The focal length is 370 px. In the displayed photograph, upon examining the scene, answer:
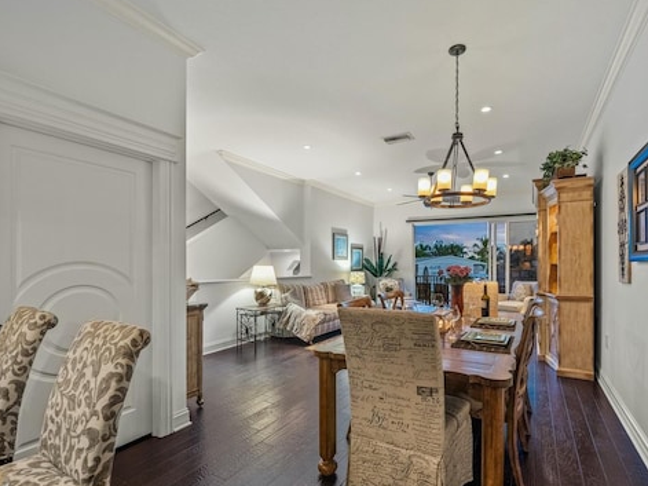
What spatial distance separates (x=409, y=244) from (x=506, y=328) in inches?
248

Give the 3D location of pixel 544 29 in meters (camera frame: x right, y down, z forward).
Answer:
(1.49, -1.42, 2.40)

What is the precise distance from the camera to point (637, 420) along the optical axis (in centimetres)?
218

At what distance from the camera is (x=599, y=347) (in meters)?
3.39

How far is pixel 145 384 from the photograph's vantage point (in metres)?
2.68

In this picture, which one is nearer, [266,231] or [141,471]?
[141,471]

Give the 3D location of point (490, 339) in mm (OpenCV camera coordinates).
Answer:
(983, 567, 2040)

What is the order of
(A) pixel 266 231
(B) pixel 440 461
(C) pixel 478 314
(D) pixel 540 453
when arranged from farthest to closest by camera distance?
1. (A) pixel 266 231
2. (C) pixel 478 314
3. (D) pixel 540 453
4. (B) pixel 440 461

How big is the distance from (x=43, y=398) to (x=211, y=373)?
6.84 ft

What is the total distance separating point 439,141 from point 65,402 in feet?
14.5

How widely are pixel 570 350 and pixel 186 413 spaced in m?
3.63

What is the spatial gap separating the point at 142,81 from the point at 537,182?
409 cm

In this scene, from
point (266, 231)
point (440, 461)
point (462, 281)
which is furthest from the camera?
point (266, 231)

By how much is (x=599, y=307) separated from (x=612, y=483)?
2126mm

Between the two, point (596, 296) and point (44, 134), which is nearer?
point (44, 134)

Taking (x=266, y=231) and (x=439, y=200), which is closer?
(x=439, y=200)

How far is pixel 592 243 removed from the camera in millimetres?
3469

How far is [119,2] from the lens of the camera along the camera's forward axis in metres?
2.47

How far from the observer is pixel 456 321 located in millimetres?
2654

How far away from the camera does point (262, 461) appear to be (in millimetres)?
2260

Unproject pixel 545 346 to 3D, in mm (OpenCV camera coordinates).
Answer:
(2686, 1250, 4129)

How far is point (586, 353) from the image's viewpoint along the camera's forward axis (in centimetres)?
342

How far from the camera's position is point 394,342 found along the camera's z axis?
154 centimetres
